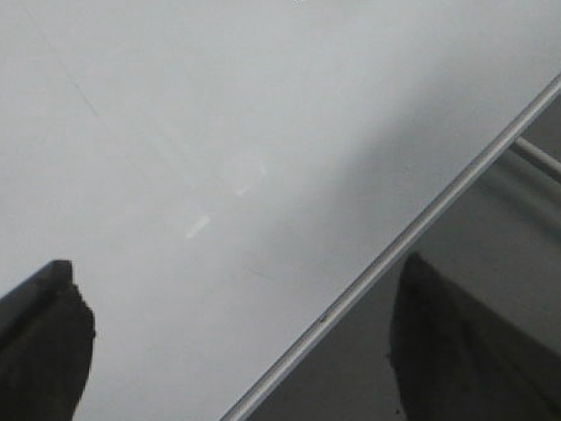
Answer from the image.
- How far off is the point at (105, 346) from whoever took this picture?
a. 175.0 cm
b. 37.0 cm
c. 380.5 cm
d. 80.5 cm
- b
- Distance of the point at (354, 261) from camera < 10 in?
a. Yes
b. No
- b
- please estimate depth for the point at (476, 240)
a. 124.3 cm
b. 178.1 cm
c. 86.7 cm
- a
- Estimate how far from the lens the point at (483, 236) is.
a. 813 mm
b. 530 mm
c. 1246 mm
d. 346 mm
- c
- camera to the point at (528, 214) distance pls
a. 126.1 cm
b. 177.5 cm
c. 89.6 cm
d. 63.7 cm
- a
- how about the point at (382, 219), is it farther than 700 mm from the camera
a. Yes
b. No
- b
